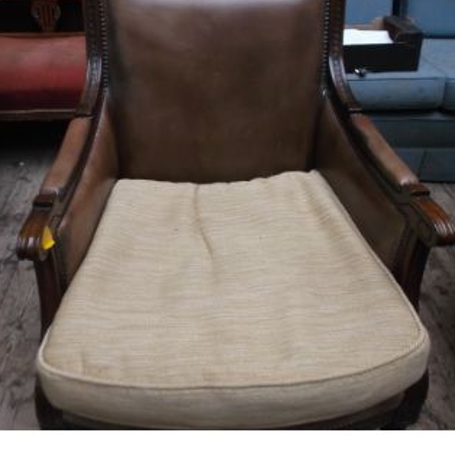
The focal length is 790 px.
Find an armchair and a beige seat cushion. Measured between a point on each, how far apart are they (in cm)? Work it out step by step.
Armchair: at (226, 213), depth ≈ 145.5 cm
Beige seat cushion: at (229, 310), depth ≈ 123.7 cm
Difference in the image plane ≈ 14.2 cm
Depth difference = 145.5 − 123.7 = 21.8 cm
Total distance = √(difference in the image plane² + depth difference²) = √(14.2² + 21.8²) = 26.0 cm
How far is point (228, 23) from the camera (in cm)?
148.6
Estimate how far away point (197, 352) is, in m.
1.165
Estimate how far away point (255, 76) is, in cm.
151.2
